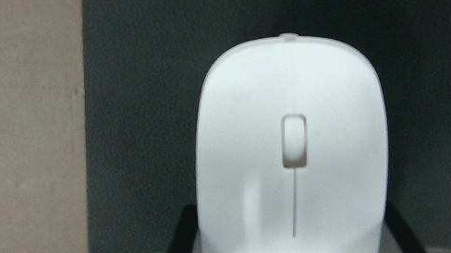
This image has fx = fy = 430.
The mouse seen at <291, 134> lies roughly 0.05 metres from the fingertips.
